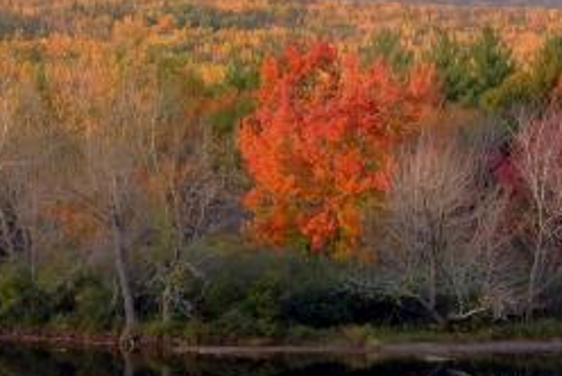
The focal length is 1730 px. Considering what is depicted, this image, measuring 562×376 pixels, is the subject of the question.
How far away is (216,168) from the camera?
61.7 meters

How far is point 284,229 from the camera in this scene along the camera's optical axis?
2232 inches

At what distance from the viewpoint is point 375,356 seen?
51.3 m

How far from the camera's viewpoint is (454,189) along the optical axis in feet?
172

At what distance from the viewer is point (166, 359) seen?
50.3 m

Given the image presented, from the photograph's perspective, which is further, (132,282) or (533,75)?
(533,75)

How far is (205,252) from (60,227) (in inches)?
205

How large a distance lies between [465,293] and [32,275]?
45.1ft

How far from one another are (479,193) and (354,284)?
5.21 m

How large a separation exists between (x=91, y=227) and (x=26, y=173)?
4950mm

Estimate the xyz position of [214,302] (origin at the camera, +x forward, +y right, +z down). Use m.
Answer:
(53.13, -2.05, 3.51)

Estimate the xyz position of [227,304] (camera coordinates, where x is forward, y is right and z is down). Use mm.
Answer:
(53194, -1635, 3582)

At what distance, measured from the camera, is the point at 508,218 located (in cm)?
5622

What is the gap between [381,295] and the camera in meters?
53.5

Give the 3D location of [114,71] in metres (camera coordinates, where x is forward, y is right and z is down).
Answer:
(73.65, -7.09, -4.97)

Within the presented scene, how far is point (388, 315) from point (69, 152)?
12.2 m

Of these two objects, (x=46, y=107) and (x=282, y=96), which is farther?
(x=46, y=107)

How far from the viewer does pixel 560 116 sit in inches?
2293

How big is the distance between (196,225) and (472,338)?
9.17 metres

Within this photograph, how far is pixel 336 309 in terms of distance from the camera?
53.7 m

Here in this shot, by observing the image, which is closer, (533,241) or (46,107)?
(533,241)
